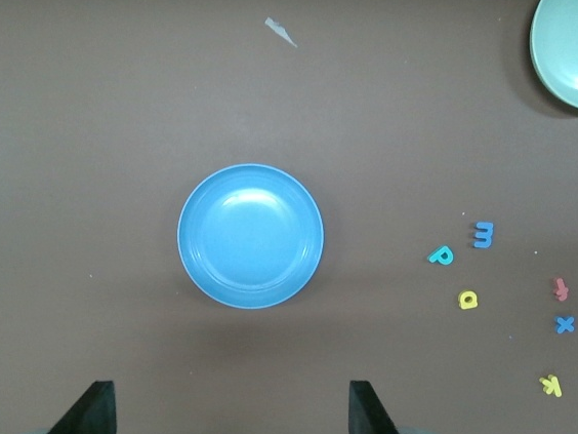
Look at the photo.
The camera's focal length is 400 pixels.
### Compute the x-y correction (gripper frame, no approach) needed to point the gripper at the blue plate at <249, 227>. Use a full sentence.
The sideways and vertical offset from the gripper's axis to the blue plate at <249, 227> is 0.3 centimetres to the left and 4.5 centimetres up.

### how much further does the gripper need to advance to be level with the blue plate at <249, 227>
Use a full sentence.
Along the tool axis, the blue plate at <249, 227> sits beyond the tool tip by 39.5 centimetres.

